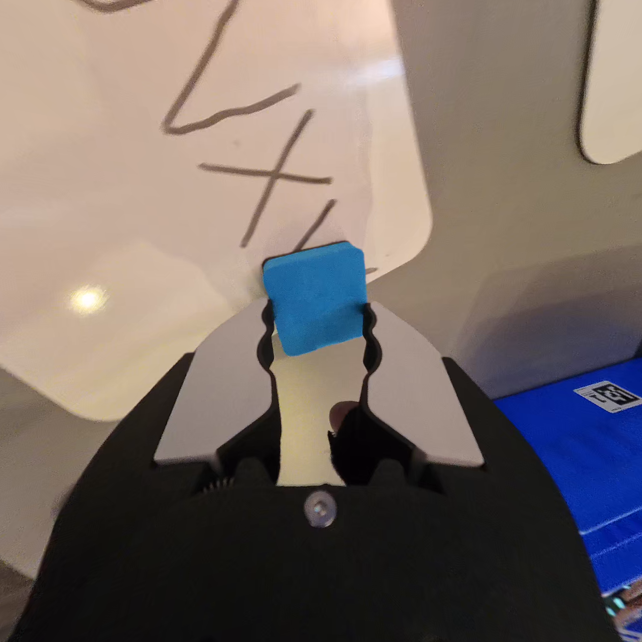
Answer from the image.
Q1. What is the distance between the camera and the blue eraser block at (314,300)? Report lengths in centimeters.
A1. 13.1

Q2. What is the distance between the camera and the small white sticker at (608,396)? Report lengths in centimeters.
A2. 23.6

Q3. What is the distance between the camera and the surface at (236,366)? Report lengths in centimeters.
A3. 8.6

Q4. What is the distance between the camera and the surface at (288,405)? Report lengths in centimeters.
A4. 19.0

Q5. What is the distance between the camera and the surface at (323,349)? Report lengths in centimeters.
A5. 17.7

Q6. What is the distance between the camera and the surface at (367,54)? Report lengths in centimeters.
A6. 11.4

